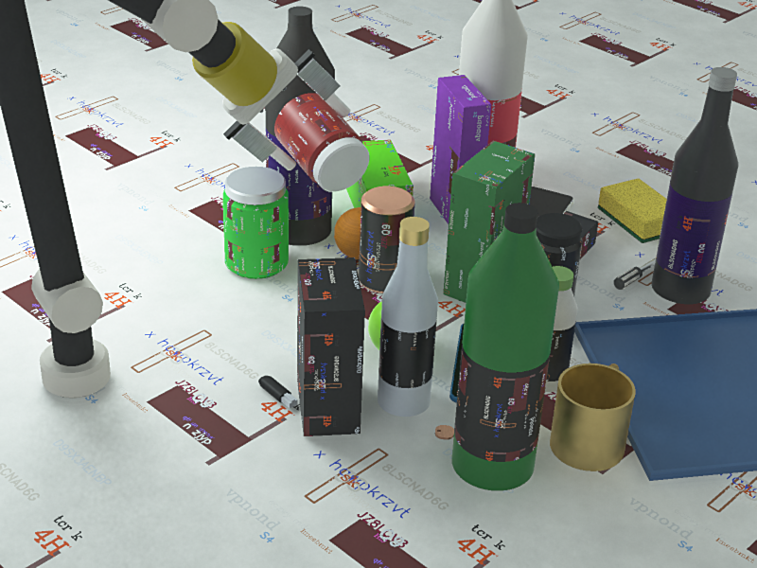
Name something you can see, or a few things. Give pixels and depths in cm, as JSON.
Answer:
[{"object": "bottle", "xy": [504, 357], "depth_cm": 127.0}, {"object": "box", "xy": [456, 134], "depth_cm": 172.1}]

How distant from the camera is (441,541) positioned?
130.3cm

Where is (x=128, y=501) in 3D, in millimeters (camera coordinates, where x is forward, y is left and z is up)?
(1332, 253, -220)

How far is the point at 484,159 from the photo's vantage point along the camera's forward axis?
62.74 inches

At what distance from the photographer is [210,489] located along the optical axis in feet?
4.43

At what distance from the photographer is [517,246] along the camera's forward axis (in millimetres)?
1230

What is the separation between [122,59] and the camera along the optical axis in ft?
7.24

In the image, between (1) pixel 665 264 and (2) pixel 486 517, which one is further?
(1) pixel 665 264

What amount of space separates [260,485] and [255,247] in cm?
38.0

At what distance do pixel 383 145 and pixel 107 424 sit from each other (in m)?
0.61

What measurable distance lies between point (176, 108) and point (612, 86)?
2.359 ft

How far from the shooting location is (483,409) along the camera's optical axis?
131.2 centimetres

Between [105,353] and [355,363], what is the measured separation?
30.0 cm

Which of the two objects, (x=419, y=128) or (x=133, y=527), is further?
(x=419, y=128)

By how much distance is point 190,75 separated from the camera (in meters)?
2.17

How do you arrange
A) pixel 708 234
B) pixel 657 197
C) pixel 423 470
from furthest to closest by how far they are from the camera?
pixel 657 197, pixel 708 234, pixel 423 470

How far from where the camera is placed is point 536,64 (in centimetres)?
225.2

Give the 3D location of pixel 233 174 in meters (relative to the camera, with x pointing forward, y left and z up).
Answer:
(1.644, 0.181, 0.136)
